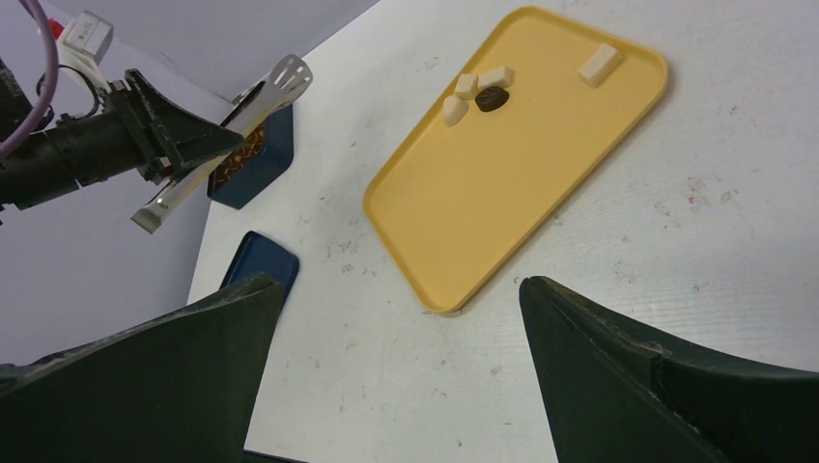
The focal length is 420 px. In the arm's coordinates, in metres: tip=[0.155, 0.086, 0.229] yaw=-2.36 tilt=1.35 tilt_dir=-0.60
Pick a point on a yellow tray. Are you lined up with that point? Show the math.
Yellow tray: at (476, 177)
Where the gripper would land if lowered straight down: (598, 349)
Error right in the image: about -0.092 m
Error up in the image: about 0.184 m
Image right, in the arm's axes = (cos(yaw), sin(yaw)) = (cos(-2.36), sin(-2.36)) = (-0.710, -0.704)
Image up, in the arm's axes = (-sin(yaw), cos(yaw)) = (0.704, -0.710)
Move = error right * image right + error up * image up = -0.092 * (-0.710, -0.704) + 0.184 * (0.704, -0.710) = (0.195, -0.066) m
Goal = tip + move = (0.155, 0.086) + (0.195, -0.066) = (0.350, 0.020) m
Distance to move = sqrt(0.195^2 + (-0.066)^2) = 0.206 m
Lined up (within 0.02 m)? 0.206 >= 0.02, so no
